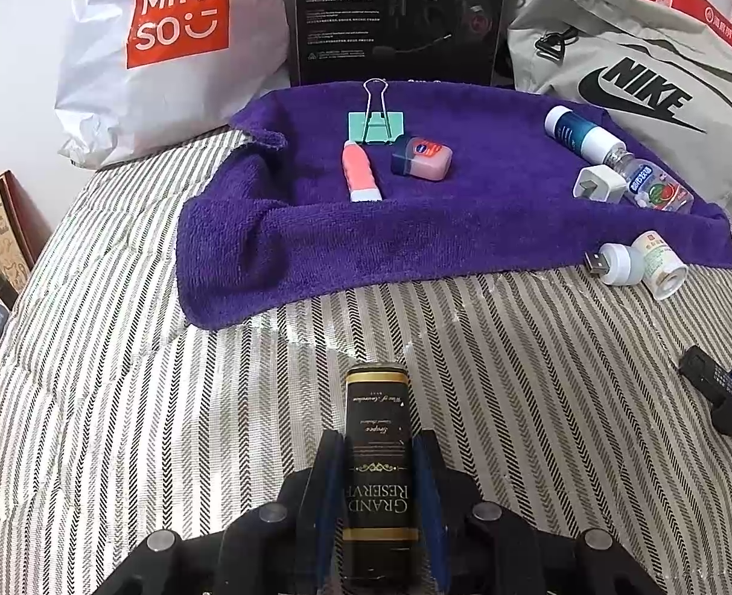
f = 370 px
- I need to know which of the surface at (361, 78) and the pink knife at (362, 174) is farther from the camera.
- The surface at (361, 78)
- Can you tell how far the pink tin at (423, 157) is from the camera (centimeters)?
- Approx. 21.7 centimeters
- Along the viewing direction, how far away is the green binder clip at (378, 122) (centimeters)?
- Approx. 25.9 centimeters
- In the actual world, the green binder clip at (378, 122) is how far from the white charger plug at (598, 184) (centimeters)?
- Approx. 16.3 centimeters
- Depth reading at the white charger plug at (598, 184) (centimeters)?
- Approx. 20.4 centimeters
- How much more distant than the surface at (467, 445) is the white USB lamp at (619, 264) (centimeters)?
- Approx. 4.1 centimeters
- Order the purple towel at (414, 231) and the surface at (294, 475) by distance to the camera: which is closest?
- The surface at (294, 475)
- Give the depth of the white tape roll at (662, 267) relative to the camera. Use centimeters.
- Approx. 15.6 centimeters
